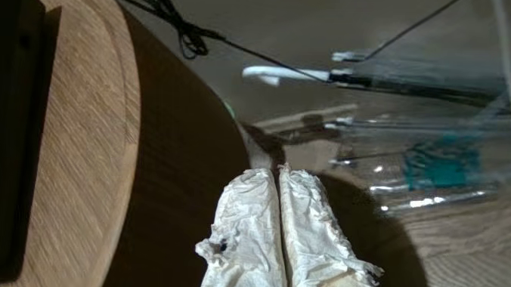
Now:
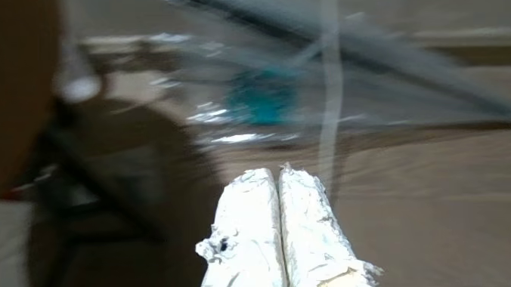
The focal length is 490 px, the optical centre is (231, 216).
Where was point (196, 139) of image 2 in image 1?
[375, 208]
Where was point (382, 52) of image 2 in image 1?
out of view
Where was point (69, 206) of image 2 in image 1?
hidden
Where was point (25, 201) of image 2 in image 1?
hidden
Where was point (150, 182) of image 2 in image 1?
hidden
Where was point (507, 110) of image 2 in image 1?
out of view
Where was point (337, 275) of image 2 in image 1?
on the gripper
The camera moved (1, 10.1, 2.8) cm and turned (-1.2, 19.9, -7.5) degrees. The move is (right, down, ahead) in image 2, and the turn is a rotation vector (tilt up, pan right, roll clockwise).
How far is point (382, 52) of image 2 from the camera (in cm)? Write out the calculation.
Same point in image 1: out of view, so can't triangulate
Estimated depth ≈ 66.1 cm
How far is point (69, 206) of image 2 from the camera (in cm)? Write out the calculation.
Same point in image 1: hidden, so can't triangulate
Estimated depth ≈ 78.8 cm
